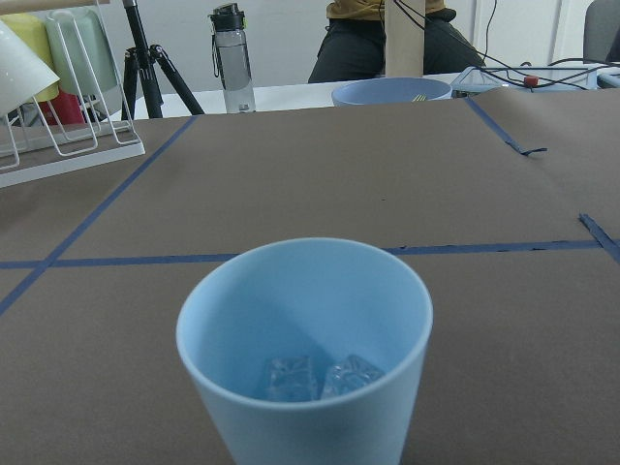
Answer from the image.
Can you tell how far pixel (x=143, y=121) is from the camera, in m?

0.685

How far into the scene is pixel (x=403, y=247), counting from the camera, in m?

0.322

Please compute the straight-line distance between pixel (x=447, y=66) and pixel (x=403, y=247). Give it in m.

1.243

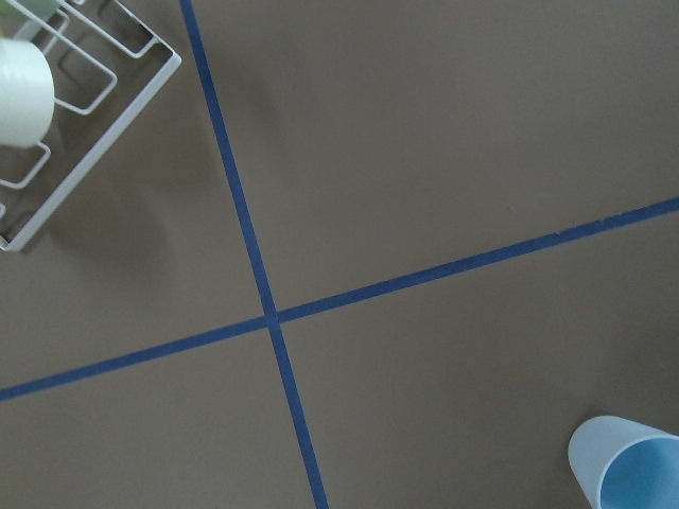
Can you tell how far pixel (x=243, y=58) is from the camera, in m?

0.416

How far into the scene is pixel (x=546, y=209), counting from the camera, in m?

0.382

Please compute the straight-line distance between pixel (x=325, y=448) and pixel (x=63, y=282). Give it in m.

0.264

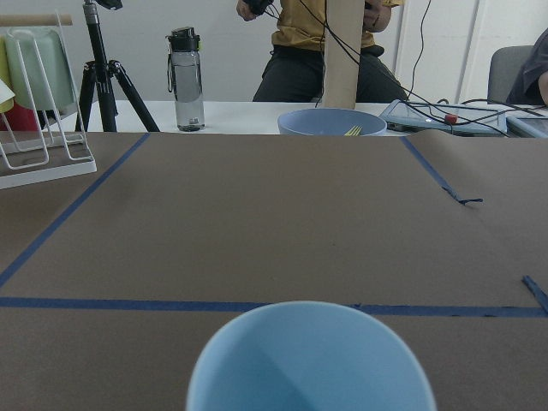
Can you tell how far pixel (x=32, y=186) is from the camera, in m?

0.455

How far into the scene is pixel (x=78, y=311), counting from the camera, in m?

0.275

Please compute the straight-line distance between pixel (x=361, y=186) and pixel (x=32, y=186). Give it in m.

0.377

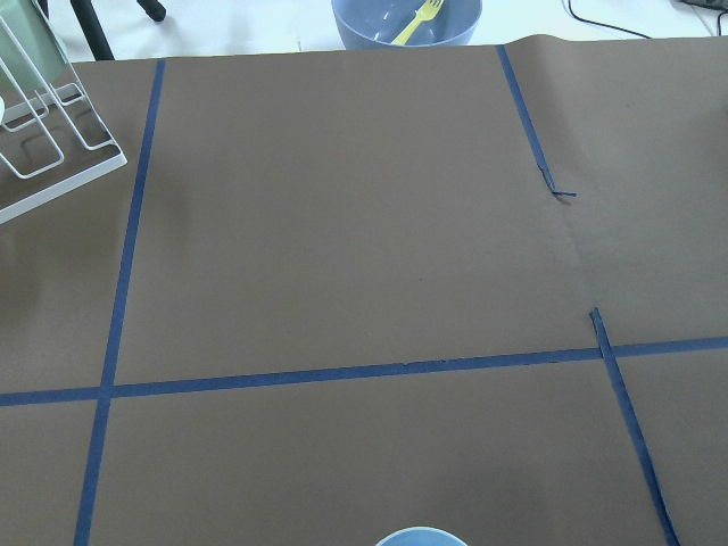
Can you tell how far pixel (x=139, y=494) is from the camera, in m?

0.372

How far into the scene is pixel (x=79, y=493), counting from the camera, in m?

0.371

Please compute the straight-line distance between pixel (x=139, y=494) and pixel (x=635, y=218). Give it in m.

0.485

